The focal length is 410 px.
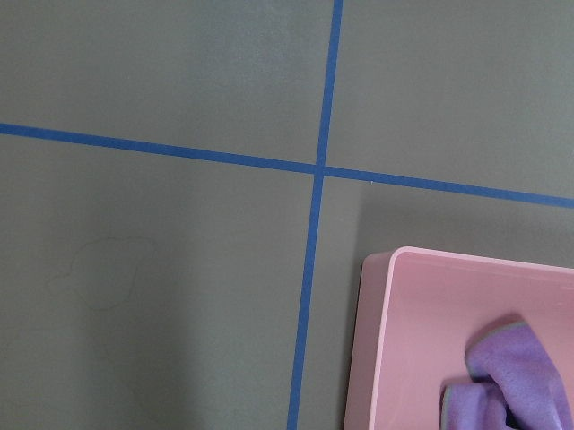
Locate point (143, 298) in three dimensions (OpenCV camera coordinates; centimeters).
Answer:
(-14.0, 8.3, 40.4)

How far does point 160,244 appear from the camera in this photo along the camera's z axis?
40.8 centimetres

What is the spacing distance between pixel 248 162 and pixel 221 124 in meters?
0.048

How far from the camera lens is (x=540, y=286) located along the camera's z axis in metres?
0.448

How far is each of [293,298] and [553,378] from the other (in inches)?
10.28

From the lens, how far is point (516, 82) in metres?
0.463

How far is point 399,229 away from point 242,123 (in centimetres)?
19.8

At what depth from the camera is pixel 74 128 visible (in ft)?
1.333

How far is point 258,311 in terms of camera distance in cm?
41.5

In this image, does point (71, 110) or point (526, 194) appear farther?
point (526, 194)

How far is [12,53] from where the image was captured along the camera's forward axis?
40.4cm

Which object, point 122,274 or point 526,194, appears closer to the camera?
point 122,274

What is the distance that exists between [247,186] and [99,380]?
23.4 cm

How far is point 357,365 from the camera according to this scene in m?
0.388

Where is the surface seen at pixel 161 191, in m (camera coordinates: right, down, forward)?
(-0.125, -0.022, 0.412)

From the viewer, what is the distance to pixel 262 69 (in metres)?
0.430

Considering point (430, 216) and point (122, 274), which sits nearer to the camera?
point (122, 274)

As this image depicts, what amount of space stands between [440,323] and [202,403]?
254 millimetres

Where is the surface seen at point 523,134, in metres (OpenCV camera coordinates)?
(0.261, -0.088, 0.460)

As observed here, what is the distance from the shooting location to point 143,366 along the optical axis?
40.0cm

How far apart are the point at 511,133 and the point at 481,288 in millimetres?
175
